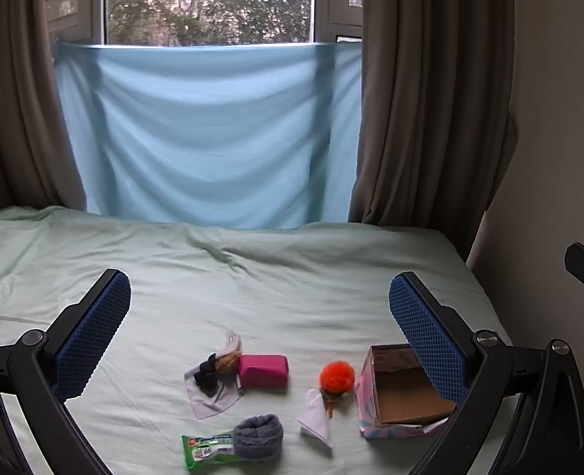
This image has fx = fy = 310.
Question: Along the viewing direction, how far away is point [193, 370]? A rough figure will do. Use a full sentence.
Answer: Point [193, 370] appears at a camera distance of 64 centimeters.

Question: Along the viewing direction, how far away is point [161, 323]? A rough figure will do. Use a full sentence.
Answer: Point [161, 323] appears at a camera distance of 75 centimeters.

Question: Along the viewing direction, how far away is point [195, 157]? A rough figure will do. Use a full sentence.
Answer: Point [195, 157] appears at a camera distance of 114 centimeters.

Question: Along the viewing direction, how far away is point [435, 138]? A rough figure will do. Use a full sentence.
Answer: Point [435, 138] appears at a camera distance of 91 centimeters.

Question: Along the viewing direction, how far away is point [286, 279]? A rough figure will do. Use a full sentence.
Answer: Point [286, 279] appears at a camera distance of 90 centimeters.

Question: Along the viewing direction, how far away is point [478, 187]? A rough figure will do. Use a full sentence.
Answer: Point [478, 187] appears at a camera distance of 99 centimeters.

